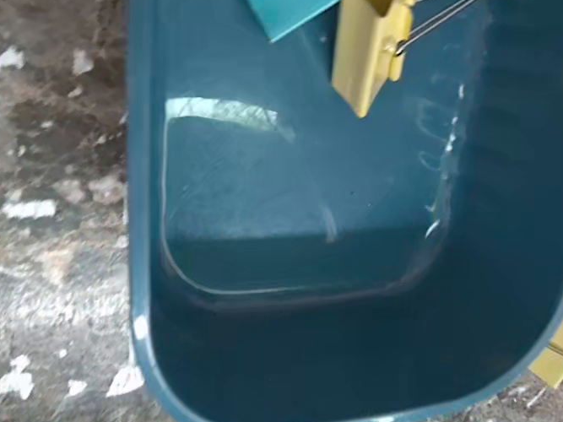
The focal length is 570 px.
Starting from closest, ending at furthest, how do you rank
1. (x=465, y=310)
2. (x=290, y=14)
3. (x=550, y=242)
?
1. (x=290, y=14)
2. (x=550, y=242)
3. (x=465, y=310)

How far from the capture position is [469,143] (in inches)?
9.86

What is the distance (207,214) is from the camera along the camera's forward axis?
0.743 feet

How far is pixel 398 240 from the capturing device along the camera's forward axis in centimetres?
26.2

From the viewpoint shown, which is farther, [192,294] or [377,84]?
[192,294]

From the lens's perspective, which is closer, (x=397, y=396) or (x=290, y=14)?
(x=290, y=14)

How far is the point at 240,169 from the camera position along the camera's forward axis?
225mm

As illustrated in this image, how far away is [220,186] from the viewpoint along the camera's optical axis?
22.4 cm

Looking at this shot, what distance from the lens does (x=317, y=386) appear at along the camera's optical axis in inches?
8.61

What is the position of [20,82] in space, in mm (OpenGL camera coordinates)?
(-91, 42, -190)

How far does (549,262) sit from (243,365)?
12.1 cm

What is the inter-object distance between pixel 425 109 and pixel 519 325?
0.293ft

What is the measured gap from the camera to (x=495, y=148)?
0.239 metres

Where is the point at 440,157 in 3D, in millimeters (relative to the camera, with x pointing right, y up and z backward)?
(69, 23, -255)

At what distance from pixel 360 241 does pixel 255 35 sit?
98 millimetres

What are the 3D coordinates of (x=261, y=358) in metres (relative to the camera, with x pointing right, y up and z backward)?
(-0.009, -0.054, -0.226)

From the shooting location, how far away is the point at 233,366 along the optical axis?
0.720 ft

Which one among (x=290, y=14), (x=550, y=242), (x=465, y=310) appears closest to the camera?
(x=290, y=14)

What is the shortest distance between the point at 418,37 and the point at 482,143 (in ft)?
0.166

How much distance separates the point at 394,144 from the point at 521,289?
73 mm

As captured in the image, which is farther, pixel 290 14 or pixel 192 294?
pixel 192 294

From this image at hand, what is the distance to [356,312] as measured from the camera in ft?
0.840
